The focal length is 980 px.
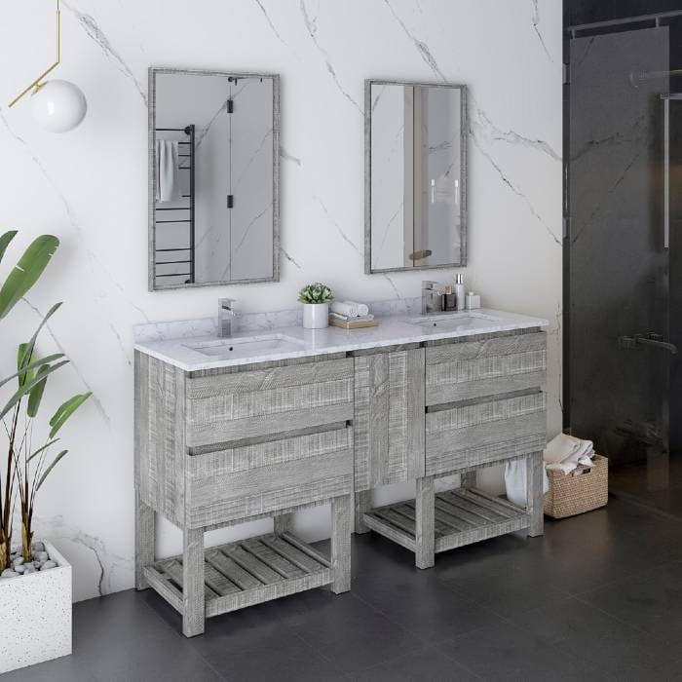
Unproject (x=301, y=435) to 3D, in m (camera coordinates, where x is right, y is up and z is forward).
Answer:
(-0.13, -0.32, 3.27)

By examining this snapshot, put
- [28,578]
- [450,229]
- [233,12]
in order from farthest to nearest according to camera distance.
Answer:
[450,229] → [233,12] → [28,578]

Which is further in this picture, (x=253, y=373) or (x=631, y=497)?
(x=631, y=497)

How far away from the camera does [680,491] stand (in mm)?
4160

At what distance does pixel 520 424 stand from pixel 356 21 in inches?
66.6

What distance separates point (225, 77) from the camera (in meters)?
3.45

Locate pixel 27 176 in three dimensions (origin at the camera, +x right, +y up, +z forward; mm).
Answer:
(-1007, 528, 3143)

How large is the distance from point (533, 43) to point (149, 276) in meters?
2.07

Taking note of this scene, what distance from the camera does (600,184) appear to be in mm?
4320

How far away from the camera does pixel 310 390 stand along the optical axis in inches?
128

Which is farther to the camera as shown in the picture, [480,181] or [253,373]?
[480,181]

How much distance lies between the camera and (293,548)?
3.66 metres

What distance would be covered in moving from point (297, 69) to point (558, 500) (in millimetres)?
2065

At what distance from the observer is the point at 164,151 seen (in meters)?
3.36

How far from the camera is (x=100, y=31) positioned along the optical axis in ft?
10.6

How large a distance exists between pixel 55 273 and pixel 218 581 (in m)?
1.18

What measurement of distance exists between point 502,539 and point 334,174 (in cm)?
161

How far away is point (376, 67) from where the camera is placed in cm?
384

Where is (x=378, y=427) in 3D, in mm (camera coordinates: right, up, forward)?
(133, -306, 3471)

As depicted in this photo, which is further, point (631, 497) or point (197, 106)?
point (631, 497)

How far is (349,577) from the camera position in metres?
3.47

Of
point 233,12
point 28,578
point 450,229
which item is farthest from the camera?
point 450,229

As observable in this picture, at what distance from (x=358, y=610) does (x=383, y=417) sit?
2.19ft
